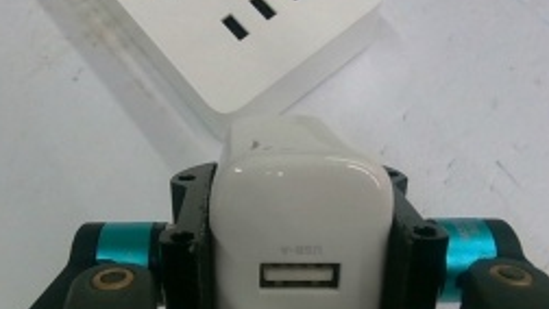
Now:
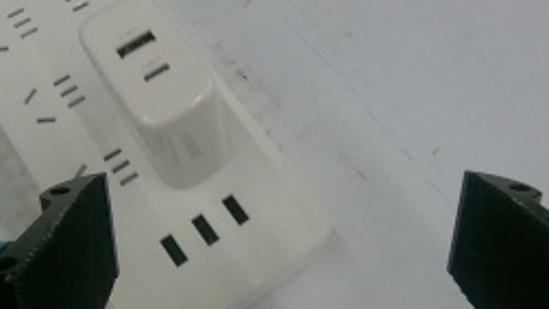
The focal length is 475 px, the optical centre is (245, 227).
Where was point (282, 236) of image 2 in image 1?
[336, 5]
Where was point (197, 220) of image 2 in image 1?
[254, 0]
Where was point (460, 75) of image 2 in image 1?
out of view
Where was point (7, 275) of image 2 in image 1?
on the gripper
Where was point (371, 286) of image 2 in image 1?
[425, 68]
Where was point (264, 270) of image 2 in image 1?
[322, 36]
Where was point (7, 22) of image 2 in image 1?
out of view
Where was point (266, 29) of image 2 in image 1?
out of view
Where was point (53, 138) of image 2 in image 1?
out of view
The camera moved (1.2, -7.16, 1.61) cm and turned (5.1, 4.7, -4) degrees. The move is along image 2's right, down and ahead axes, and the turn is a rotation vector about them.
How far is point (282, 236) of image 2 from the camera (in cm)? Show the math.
Match in image 1: (336, 5)
Lens distortion: small
With the camera's turn undone = (336, 5) rotated by (-5.1, -4.7, 4) degrees = (307, 62)
Parallax in y = 62 - 236 = -174 px
Pixels from centre = 62 - 227 = -165 px
Depth = (focal length * move down - pixels from centre * move ahead) / parallax = (475 * (-7.16) - (-165) * 1.61) / (-174) = (-3401 - (-265.65)) / (-174) = -3135.35 / (-174) = 18.0 cm
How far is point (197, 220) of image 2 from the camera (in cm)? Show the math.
Match in image 1: (254, 0)
Lens distortion: small
With the camera's turn undone = (254, 0) rotated by (-5.1, -4.7, 4) degrees = (229, 50)
Parallax in y = 50 - 220 = -170 px
Pixels from centre = 50 - 227 = -177 px
Depth = (focal length * move down - pixels from centre * move ahead) / parallax = (475 * (-7.16) - (-177) * 1.61) / (-170) = (-3401 - (-284.97)) / (-170) = -3116.03 / (-170) = 18.3 cm
